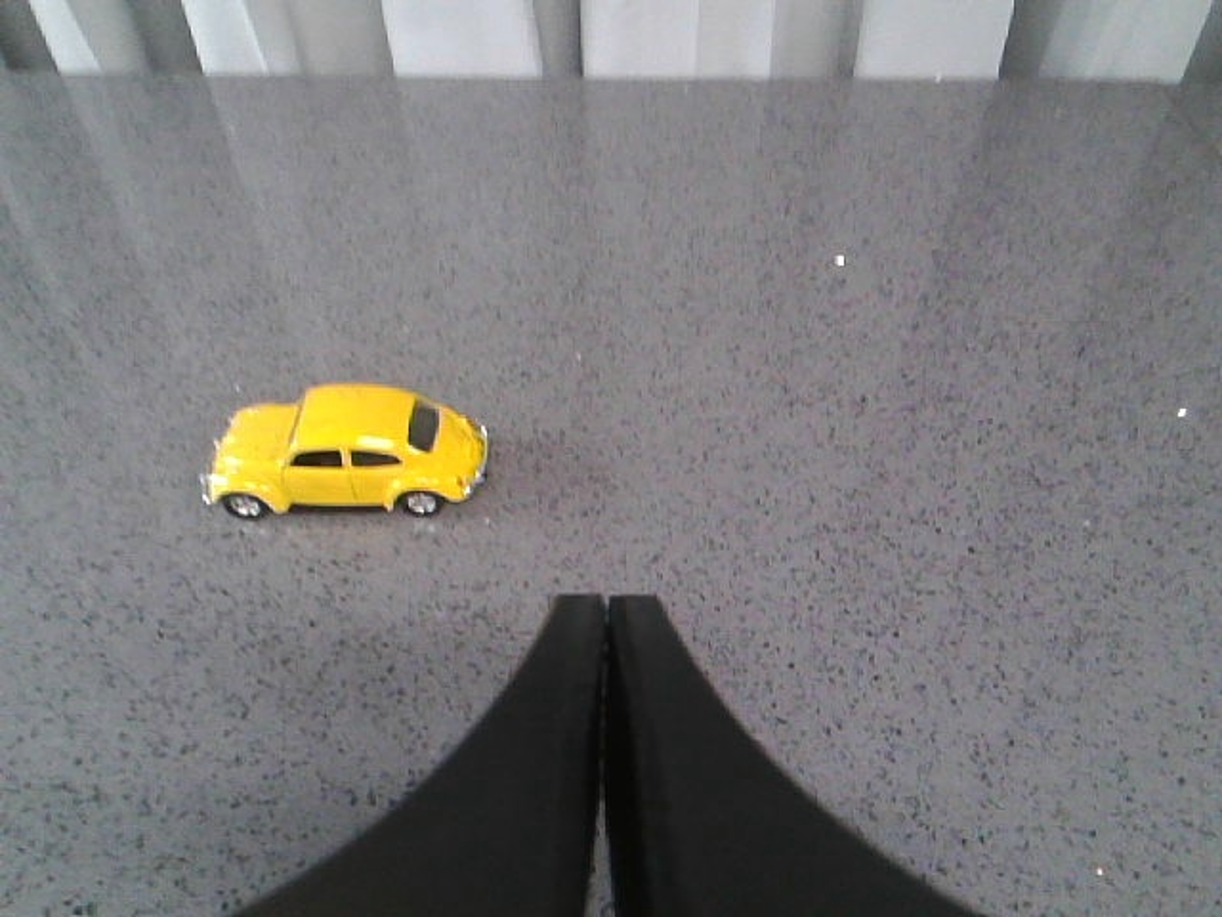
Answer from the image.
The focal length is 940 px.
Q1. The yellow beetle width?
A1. 4.8 centimeters

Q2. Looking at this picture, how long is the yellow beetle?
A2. 10.5 centimeters

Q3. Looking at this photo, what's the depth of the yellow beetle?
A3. 35.8 centimeters

